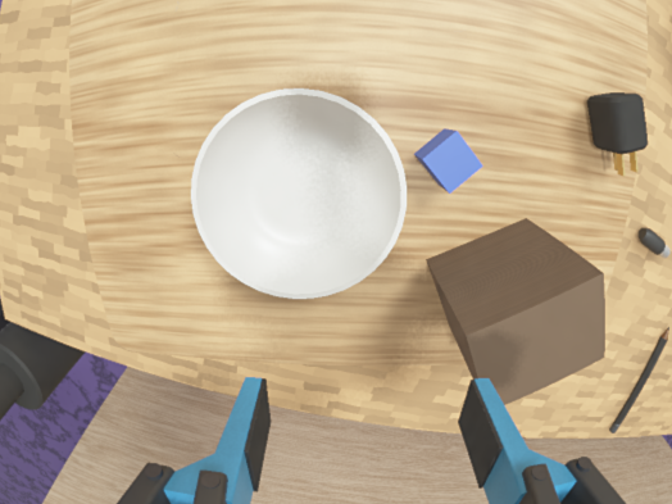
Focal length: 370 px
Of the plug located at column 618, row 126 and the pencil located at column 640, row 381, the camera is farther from the pencil.
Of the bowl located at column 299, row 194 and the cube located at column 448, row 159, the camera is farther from the bowl.
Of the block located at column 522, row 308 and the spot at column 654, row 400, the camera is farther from the spot at column 654, row 400.
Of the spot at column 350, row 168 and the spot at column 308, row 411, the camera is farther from the spot at column 308, row 411.
